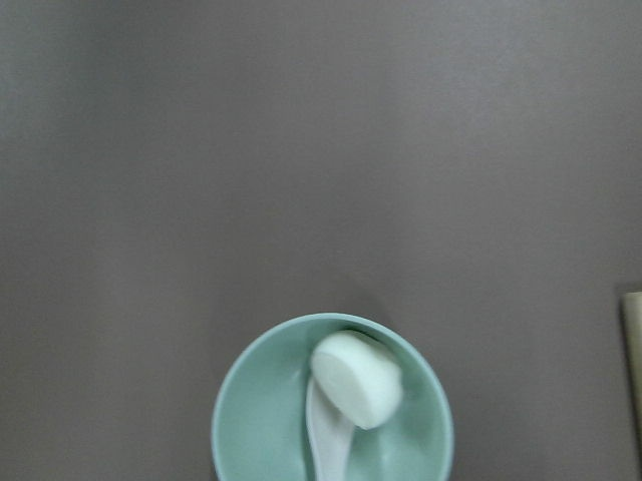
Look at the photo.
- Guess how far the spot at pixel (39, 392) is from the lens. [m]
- 0.340 meters
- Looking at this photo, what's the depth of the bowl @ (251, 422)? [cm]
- 29.1 centimeters
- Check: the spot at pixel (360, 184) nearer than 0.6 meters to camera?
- Yes
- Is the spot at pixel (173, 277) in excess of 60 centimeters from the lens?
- No
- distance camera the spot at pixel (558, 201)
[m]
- 0.313 meters
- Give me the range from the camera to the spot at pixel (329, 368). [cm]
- 28.2 centimeters
